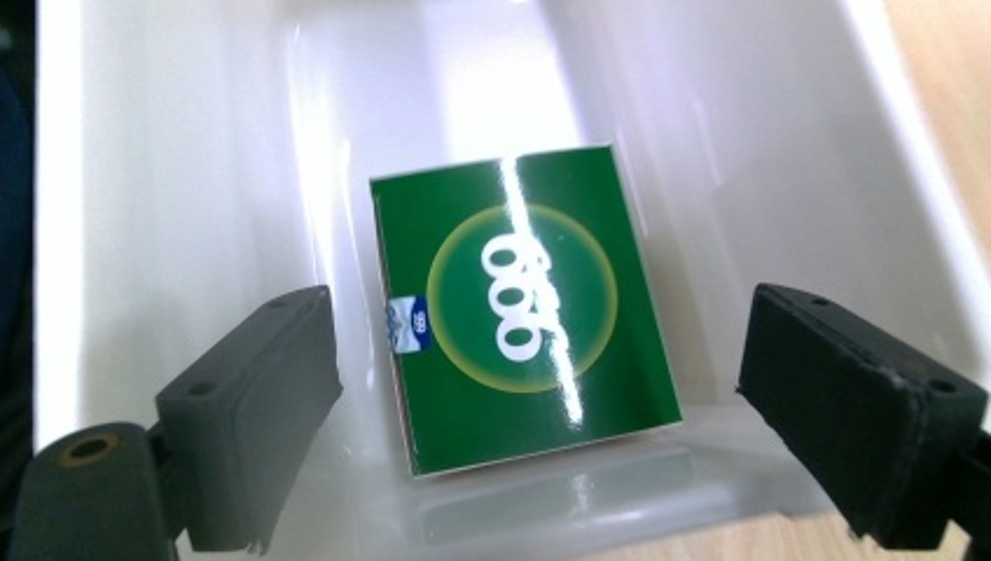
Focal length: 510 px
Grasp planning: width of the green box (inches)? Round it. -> 3 in
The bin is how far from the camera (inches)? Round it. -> 7 in
